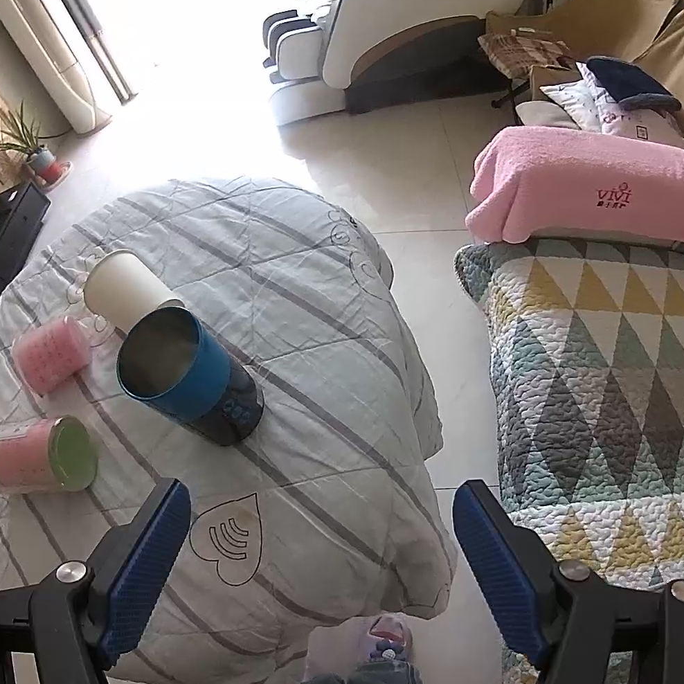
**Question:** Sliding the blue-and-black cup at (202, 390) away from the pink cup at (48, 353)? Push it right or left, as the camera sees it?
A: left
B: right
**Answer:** B

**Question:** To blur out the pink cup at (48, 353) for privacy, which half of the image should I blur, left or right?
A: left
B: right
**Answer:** A

